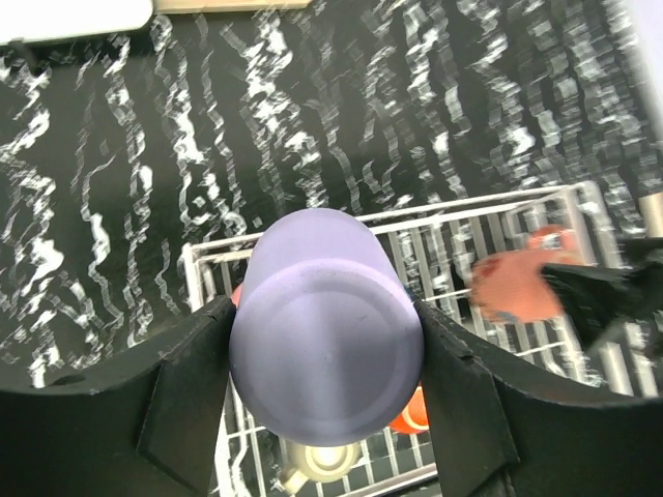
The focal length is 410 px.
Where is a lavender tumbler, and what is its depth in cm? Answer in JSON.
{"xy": [327, 339], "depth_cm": 11.7}
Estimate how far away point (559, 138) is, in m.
0.578
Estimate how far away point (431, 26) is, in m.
0.567
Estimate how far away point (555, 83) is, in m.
0.596
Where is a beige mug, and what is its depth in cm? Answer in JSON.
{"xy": [323, 465], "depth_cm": 34.0}
